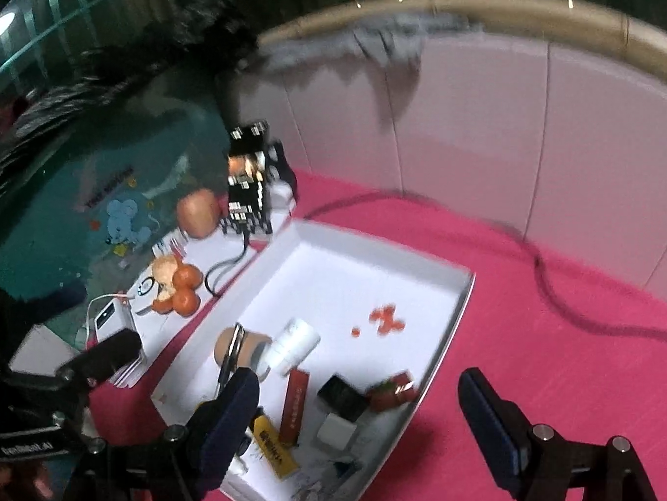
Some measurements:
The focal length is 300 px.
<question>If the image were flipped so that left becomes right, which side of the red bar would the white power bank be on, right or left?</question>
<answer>right</answer>
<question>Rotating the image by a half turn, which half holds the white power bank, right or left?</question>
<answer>right</answer>
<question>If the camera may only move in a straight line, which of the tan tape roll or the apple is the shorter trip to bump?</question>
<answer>the tan tape roll</answer>
